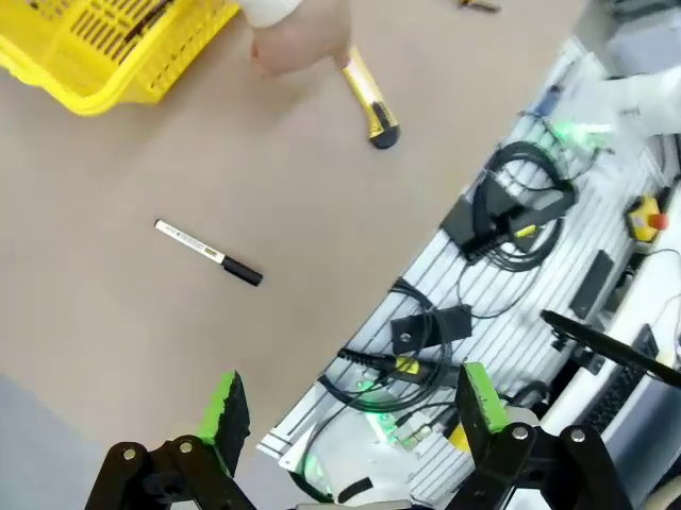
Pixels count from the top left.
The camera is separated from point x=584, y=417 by 70.0 centimeters.
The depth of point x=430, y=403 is 66.5 centimeters.
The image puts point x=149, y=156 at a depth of 39.0 centimeters.
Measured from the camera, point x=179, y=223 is 41.1 centimeters away.
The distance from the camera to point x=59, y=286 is 39.3 centimeters.
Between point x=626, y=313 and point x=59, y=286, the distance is 102.4 centimeters.
